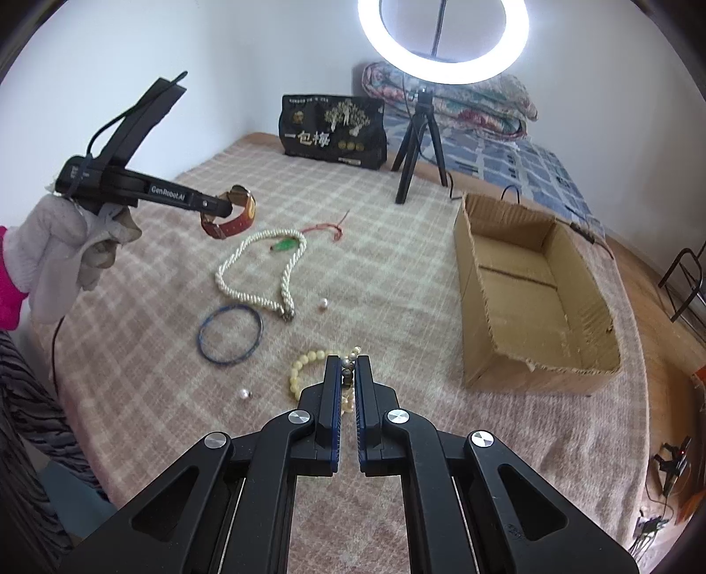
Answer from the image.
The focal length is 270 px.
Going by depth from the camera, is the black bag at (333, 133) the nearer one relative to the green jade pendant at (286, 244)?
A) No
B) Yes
A) No
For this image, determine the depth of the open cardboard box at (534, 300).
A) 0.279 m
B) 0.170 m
A) 0.279 m
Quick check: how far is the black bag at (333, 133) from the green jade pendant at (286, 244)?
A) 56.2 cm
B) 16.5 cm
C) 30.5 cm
C) 30.5 cm
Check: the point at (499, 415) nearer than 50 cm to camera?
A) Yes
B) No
A) Yes
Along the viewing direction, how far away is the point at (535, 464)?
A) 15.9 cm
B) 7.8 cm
A) 15.9 cm
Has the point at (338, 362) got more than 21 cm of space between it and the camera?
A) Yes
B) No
B) No
